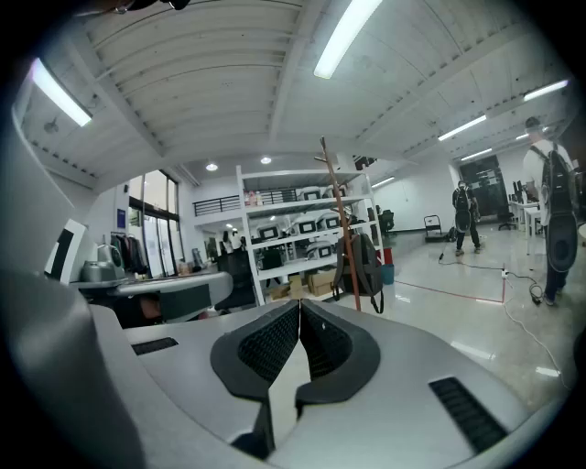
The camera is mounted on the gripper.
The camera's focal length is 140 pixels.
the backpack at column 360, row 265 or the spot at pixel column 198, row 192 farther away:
The spot at pixel column 198, row 192
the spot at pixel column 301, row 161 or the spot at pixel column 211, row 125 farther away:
The spot at pixel column 301, row 161
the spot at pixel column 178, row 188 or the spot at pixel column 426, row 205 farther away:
The spot at pixel column 178, row 188
